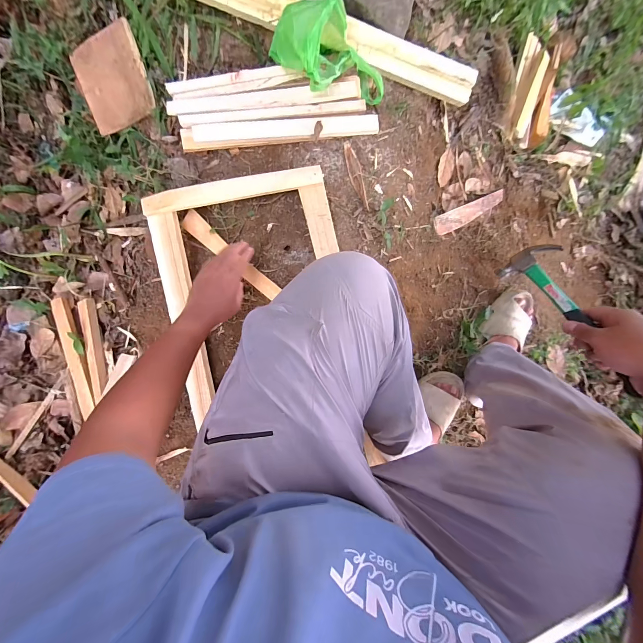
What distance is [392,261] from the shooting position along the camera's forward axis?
0.744 m

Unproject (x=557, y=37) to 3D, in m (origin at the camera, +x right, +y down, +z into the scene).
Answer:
(0.790, -0.950, 1.000)

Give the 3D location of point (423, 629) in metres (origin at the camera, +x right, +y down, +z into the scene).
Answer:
(0.081, 0.243, 0.235)

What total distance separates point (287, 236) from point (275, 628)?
632 mm

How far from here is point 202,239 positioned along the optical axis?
26.80 inches

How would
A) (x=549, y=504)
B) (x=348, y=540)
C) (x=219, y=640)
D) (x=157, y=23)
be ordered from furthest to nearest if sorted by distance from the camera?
(x=157, y=23), (x=549, y=504), (x=348, y=540), (x=219, y=640)

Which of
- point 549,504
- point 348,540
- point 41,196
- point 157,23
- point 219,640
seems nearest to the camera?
point 219,640

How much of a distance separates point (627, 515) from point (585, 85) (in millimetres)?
1424

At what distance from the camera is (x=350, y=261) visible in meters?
0.392

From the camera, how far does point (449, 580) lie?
0.935 ft

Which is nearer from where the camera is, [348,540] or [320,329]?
[348,540]

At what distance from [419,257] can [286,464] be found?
0.640 meters

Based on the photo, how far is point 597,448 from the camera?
1.109ft

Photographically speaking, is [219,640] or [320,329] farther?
[320,329]

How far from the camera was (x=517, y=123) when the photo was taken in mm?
885

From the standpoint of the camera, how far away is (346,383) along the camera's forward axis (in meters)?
0.385

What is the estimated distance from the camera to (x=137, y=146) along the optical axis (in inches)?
29.20

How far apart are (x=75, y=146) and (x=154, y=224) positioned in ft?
1.070

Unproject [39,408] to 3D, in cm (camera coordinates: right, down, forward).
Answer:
(-78.7, 24.3, 83.1)

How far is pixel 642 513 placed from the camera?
0.987 ft

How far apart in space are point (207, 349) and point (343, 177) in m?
0.508

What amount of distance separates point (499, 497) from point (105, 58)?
3.752 ft

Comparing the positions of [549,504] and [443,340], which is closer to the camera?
[549,504]
